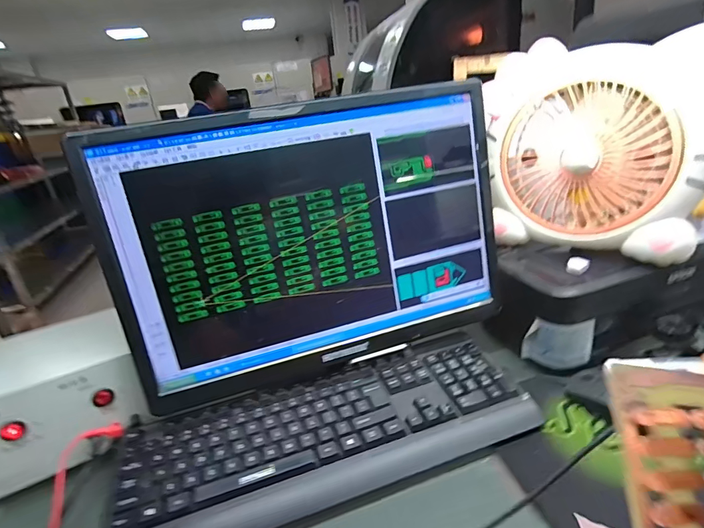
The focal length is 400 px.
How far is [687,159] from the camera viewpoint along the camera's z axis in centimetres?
44.0

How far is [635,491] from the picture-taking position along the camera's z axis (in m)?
0.142

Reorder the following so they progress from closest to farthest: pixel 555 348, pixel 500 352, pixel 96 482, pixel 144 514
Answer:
pixel 144 514
pixel 96 482
pixel 555 348
pixel 500 352

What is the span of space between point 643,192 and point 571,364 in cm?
22.2

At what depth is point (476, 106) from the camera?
47.3 cm

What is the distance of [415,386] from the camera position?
47.7 centimetres

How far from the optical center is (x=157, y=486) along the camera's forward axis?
1.285ft

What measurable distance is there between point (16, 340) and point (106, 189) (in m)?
0.323

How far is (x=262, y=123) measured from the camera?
0.422 m

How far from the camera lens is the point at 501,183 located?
56.8 cm

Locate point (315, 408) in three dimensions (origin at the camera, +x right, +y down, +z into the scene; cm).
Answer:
(-4.1, 16.3, 45.7)

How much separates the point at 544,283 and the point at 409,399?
21.8cm

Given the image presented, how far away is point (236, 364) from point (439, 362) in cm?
24.4

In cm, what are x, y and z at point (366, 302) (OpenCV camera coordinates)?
(3.4, 8.8, 91.8)

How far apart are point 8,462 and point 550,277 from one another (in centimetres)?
64.2

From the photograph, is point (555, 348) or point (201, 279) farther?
point (555, 348)

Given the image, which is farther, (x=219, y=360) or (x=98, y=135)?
(x=219, y=360)

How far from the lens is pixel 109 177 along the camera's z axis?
1.284 ft

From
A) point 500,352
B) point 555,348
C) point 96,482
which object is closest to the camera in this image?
point 96,482

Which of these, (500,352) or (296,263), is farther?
(500,352)

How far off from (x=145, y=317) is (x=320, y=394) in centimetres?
21.0

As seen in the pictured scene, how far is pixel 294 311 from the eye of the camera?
0.892 metres

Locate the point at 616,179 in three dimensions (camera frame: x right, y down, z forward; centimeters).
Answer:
(32.2, -10.2, 48.5)
